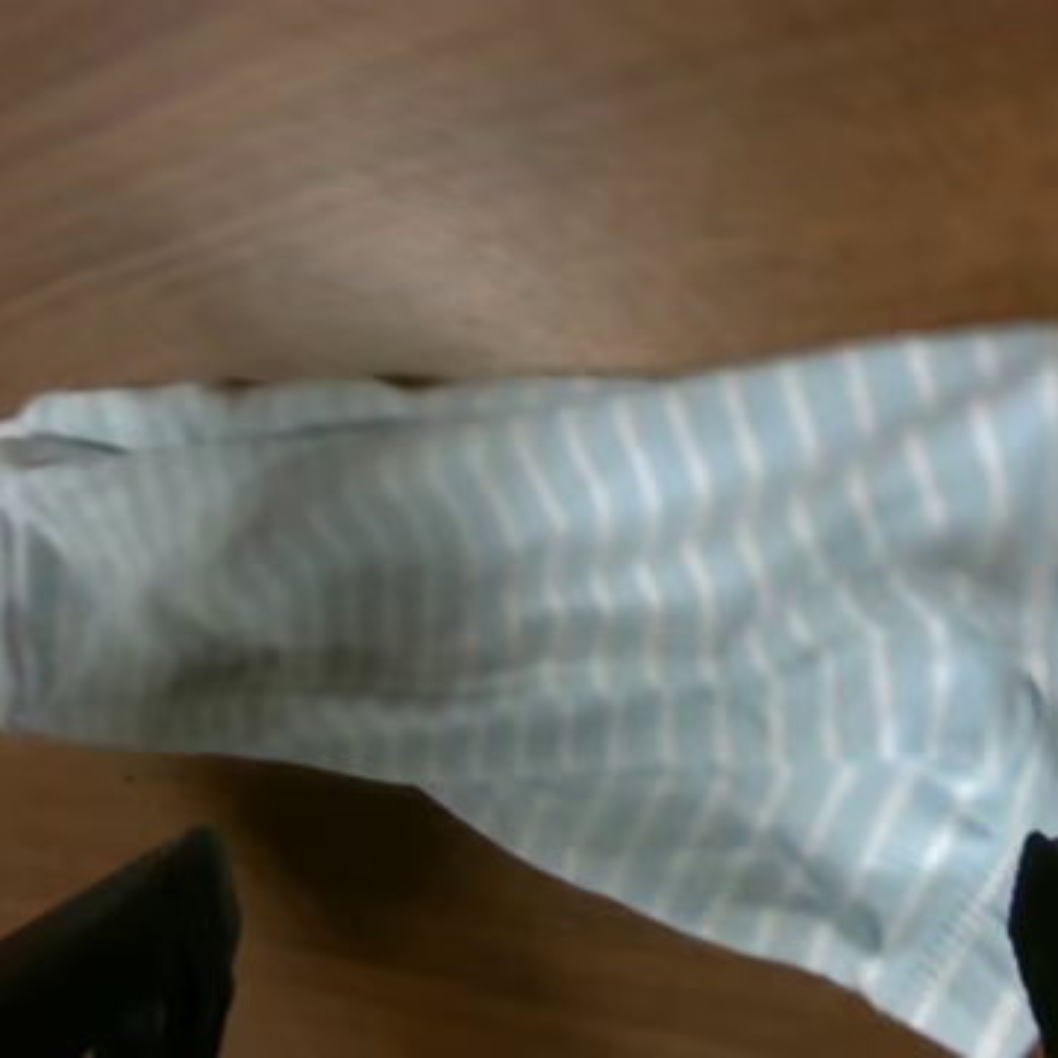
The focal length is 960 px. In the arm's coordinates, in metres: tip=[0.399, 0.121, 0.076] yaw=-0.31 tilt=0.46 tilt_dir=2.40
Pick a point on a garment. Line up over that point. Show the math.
Garment: pixel (783, 627)
Spot straight below the gripper: (824, 641)
Error right in the picture ≈ -0.007 m
Error up in the picture ≈ 0.001 m
Picture right, in the arm's axes = (cos(yaw), sin(yaw)) = (cos(-0.31), sin(-0.31)) = (0.952, -0.305)
Picture up, in the arm's axes = (-sin(yaw), cos(yaw)) = (0.305, 0.952)
Move = error right × picture right + error up × picture up = -0.007 × (0.952, -0.305) + 0.001 × (0.305, 0.952) = (-0.006, 0.003) m
Goal = tip + move = (0.399, 0.121) + (-0.006, 0.003) = (0.393, 0.124) m
Length of the move = √((-0.006)² + 0.003²) = 0.007 m
Already lined up (within 0.02 m)? 0.007 < 0.02, so yes
